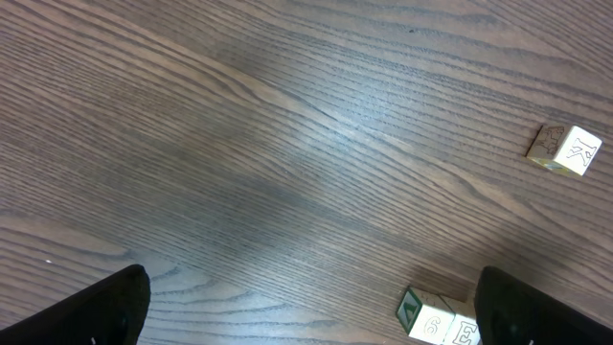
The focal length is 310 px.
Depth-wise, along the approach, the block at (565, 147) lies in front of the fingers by 0.151 metres.
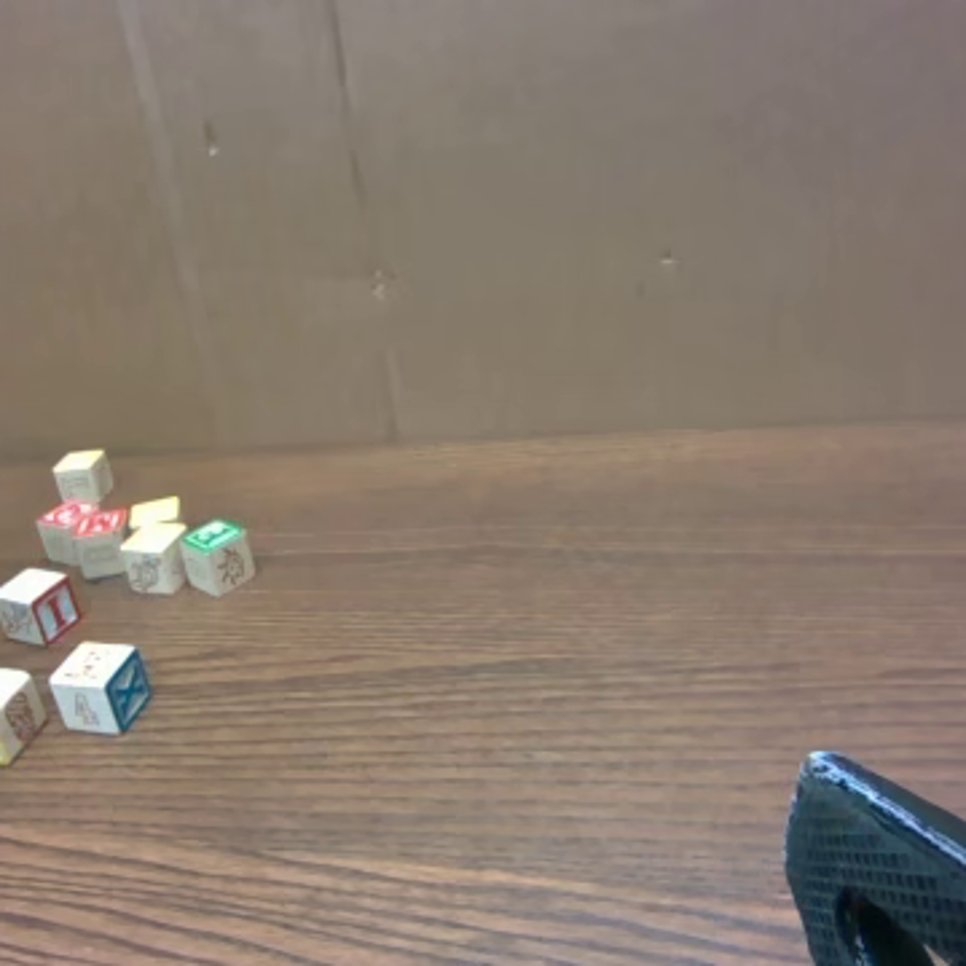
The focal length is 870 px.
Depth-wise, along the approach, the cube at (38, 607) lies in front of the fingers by 0.326 metres.
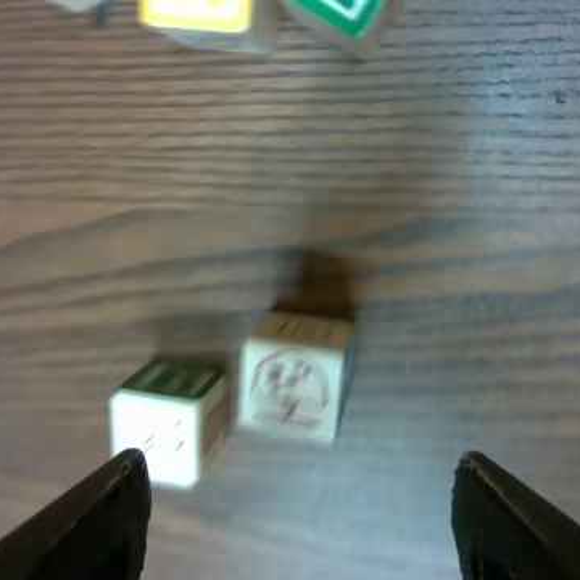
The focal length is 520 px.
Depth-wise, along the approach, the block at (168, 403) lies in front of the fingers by 0.064 metres.
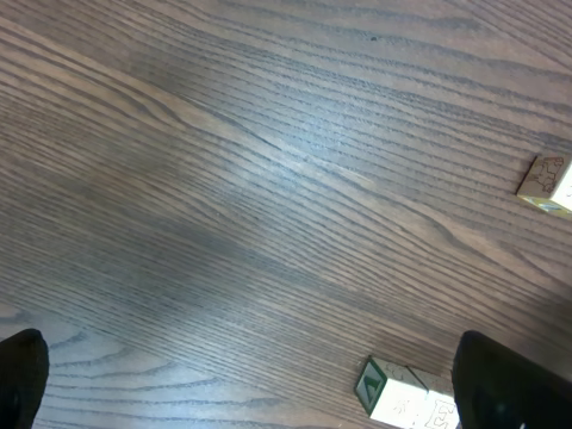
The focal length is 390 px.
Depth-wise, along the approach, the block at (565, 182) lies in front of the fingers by 0.150 metres.
